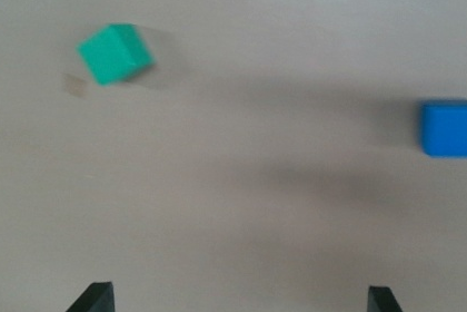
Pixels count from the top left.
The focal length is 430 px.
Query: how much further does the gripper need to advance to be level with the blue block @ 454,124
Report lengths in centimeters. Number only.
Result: 25.2
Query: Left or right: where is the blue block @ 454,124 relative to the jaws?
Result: right
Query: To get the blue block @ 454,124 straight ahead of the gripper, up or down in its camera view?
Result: up
